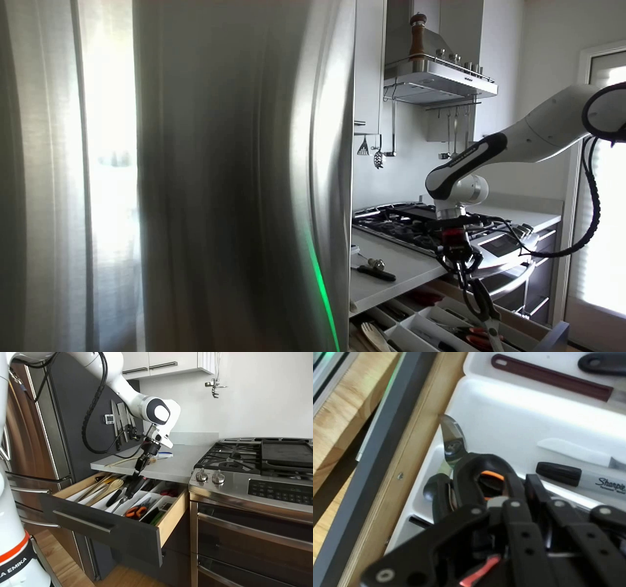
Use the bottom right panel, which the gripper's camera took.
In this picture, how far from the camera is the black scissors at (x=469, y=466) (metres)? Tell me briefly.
The camera sees the black scissors at (x=469, y=466) at a depth of 0.169 m.
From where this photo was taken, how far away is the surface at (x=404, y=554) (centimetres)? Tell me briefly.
Looking through the camera, the surface at (x=404, y=554) is about 9.6 cm away.
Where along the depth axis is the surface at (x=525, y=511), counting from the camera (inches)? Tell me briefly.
Relative to the camera, the surface at (x=525, y=511) sits at a depth of 4.9 in.
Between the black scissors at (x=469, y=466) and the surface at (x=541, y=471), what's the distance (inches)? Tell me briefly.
The distance separating the black scissors at (x=469, y=466) and the surface at (x=541, y=471) is roughly 7.4 in.
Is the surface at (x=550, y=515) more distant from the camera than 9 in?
No.
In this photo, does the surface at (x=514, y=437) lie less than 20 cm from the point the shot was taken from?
No.
